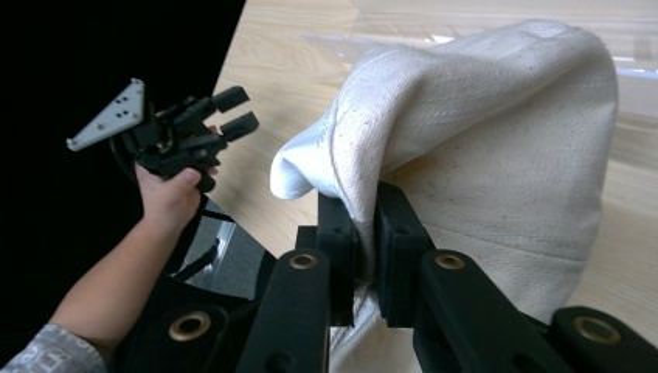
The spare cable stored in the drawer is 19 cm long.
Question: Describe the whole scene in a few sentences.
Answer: Black gripper jaws in the foreground pinch a piece of cream-coloured fabric above a light wood-grain surface. On the left, a person's hand holds another black gripper device with a pale metal plate attached. The far left of the view is very dark, and some clear plastic is visible near the top right.

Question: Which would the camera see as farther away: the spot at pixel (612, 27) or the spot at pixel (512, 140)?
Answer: the spot at pixel (612, 27)

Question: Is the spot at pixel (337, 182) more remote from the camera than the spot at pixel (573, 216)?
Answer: no

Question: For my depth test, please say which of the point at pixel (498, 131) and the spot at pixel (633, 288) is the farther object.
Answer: the spot at pixel (633, 288)

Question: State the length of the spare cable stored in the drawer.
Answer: 19 cm

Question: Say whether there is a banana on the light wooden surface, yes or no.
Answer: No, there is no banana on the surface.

